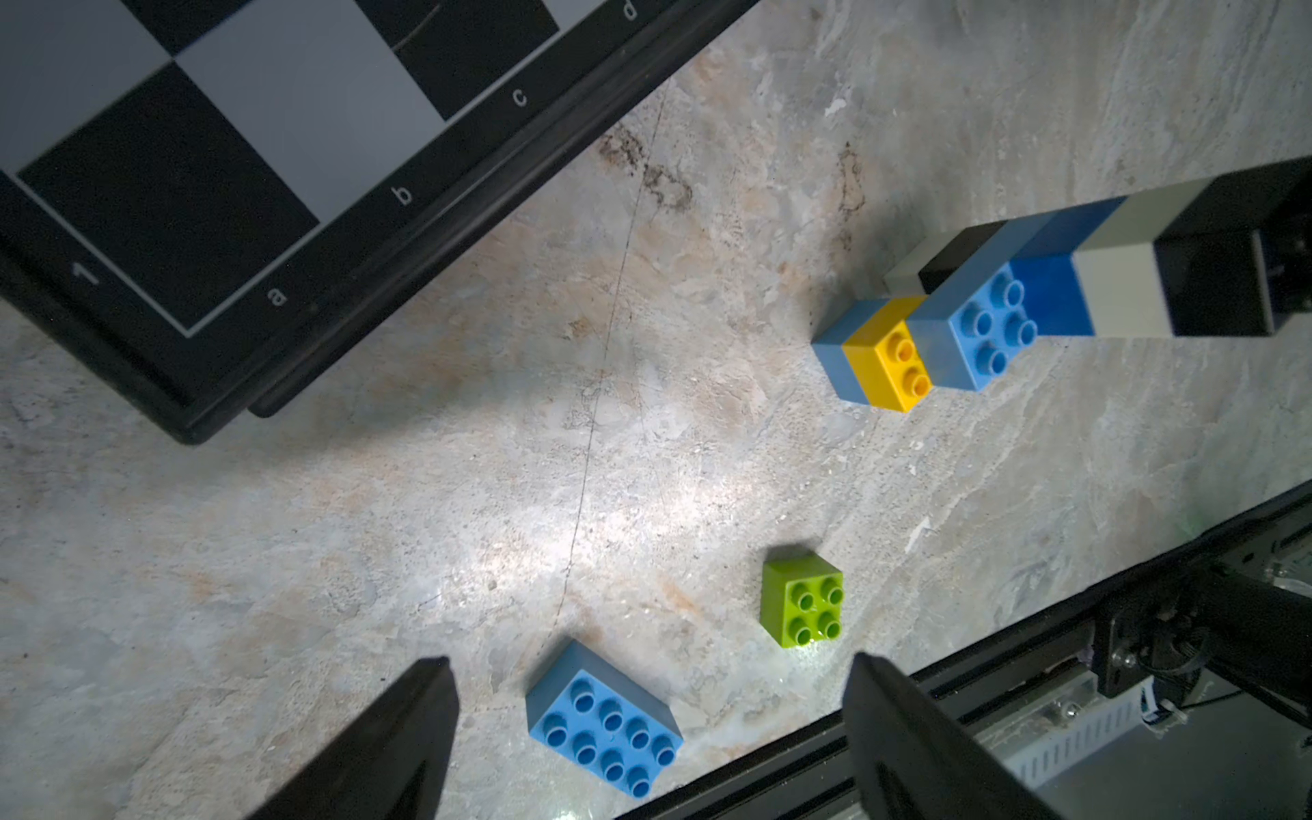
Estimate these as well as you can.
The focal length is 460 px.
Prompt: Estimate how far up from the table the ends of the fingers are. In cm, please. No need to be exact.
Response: 10 cm

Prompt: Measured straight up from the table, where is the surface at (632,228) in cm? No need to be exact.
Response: 0 cm

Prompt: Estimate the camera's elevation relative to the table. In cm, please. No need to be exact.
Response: 18 cm

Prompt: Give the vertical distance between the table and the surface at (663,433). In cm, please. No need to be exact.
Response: 0 cm

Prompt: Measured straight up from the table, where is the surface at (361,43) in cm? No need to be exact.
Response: 4 cm

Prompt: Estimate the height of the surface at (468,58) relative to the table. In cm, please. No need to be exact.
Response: 4 cm

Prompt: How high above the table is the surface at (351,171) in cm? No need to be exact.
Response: 4 cm

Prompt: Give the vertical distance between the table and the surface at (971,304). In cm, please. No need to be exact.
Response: 5 cm

